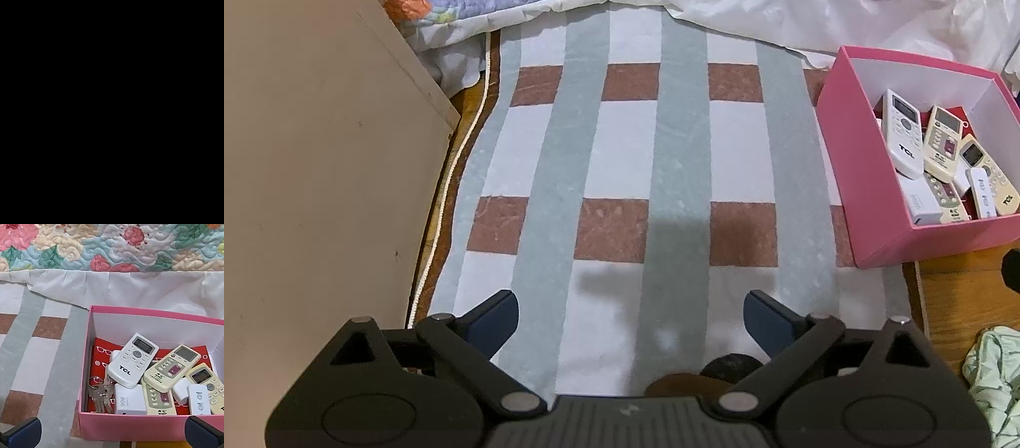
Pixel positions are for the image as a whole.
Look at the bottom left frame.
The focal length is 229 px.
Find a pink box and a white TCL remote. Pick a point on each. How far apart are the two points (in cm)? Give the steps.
Pink box: pixel (164, 427), depth ≈ 31.2 cm
White TCL remote: pixel (132, 360), depth ≈ 39.0 cm
Offset across the image ≈ 10.6 cm
Depth offset = 39.0 - 31.2 = 7.8 cm
Distance = √(offset across the image² + depth offset²) = √(10.6² + 7.8²) = 13.2 cm
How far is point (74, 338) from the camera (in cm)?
49.0
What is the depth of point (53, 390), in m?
0.41
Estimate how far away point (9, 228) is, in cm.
42.6
